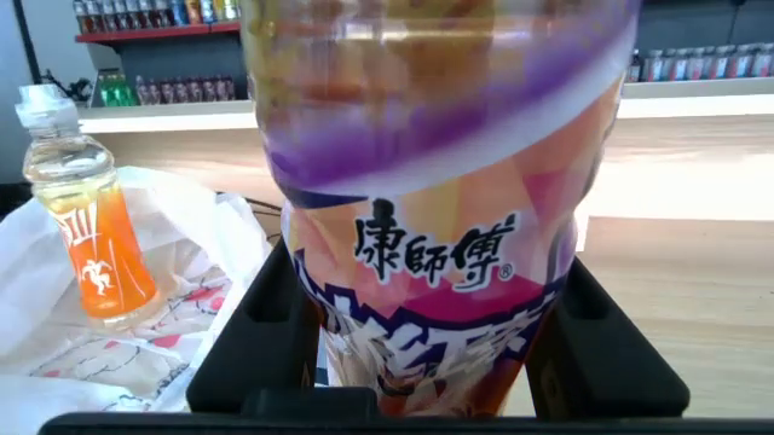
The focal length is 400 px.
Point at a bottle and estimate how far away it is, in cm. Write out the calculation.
Location: (68, 161)
Endpoints: (33, 86), (137, 320)
Span in the image = √((137 - 33)² + (320 - 86)²) = 256 px
True span ≈ 22.1 cm
Distance from the camera = focal length · true span / span in the image = 400 · 22.1 / 256 = 34.5 cm
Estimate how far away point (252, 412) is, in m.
0.060
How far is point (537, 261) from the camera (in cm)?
7.0
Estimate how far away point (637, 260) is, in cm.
40.1
